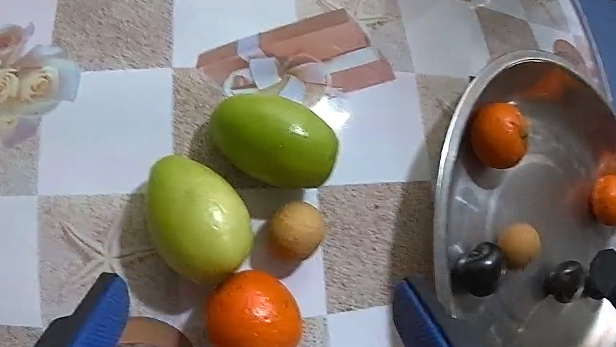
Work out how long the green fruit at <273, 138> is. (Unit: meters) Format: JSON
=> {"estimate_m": 0.055}
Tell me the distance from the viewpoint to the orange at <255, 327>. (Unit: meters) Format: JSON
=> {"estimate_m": 0.136}
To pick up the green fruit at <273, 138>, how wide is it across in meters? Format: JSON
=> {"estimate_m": 0.035}
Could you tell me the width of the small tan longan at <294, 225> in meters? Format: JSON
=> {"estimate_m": 0.025}
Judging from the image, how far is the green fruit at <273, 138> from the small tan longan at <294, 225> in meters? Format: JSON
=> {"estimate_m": 0.036}
